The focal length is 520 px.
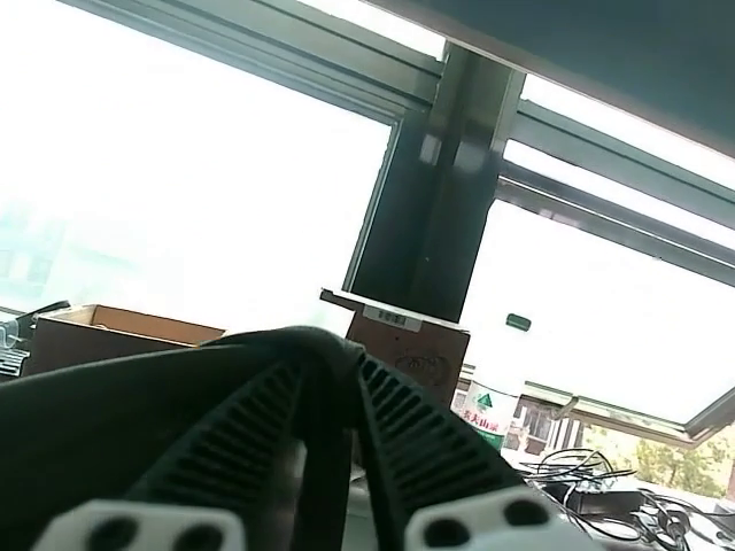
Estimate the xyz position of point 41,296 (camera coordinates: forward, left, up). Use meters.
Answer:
(0.791, 0.483, -0.044)

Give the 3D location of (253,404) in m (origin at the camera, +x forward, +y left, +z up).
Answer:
(0.103, 0.021, -0.027)

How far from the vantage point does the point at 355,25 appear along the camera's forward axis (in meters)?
0.774

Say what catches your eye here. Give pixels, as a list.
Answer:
- cardboard box (109, 328)

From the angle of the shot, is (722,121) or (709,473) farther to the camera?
(709,473)

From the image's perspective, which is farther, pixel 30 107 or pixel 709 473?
pixel 709 473

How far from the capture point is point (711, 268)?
0.933m

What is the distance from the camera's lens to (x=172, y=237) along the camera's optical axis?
32.29 inches

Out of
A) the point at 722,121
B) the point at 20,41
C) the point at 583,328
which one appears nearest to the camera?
the point at 722,121

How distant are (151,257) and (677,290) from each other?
35.92 inches

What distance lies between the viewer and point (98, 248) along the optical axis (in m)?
0.806

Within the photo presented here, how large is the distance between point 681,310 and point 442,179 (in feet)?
1.823

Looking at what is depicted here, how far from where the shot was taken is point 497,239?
88.9 cm

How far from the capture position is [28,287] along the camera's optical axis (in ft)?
2.583

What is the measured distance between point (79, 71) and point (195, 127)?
0.175 meters

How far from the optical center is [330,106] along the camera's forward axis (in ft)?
2.655

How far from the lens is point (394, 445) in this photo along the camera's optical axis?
9.6 centimetres

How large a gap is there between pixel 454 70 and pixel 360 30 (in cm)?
15.2
